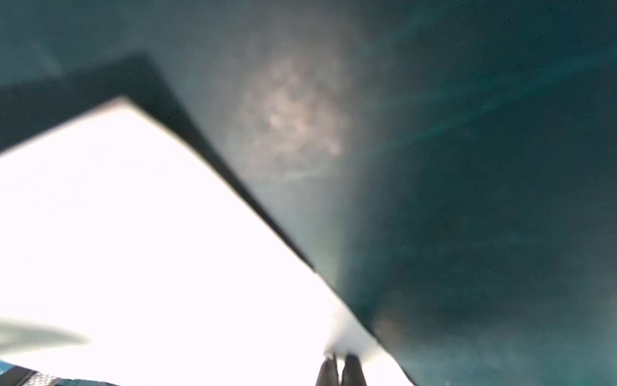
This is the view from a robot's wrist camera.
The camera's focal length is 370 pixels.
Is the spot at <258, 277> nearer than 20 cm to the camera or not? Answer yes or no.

yes

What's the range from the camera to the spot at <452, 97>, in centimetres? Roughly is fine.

That's 3 cm.

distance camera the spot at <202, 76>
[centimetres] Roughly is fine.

It's about 4 cm away.

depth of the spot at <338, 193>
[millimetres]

Its depth is about 45 mm.

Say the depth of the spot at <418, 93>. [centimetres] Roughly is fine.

Roughly 3 cm.

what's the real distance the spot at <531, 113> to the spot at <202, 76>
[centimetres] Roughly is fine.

Just about 3 cm.

